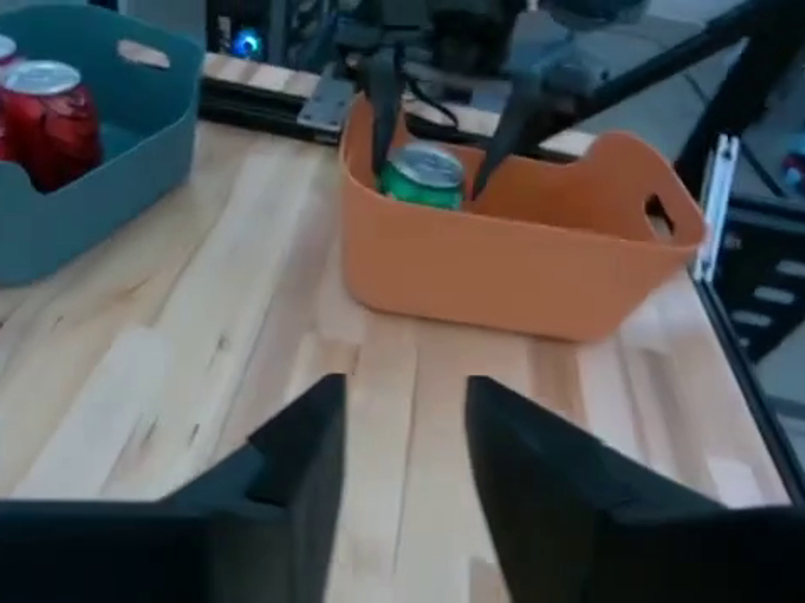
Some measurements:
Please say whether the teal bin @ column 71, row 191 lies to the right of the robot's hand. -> No
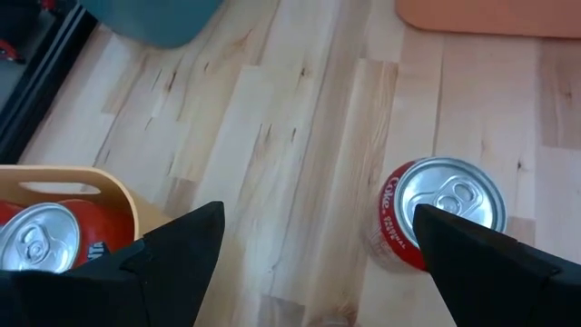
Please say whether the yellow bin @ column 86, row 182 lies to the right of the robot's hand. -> No
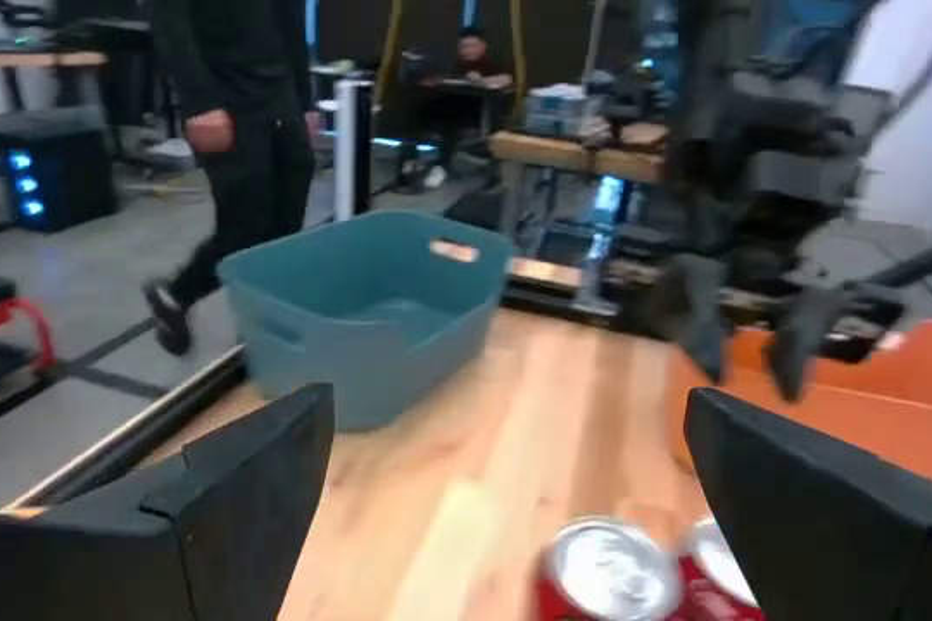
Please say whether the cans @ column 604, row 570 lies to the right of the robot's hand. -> Yes
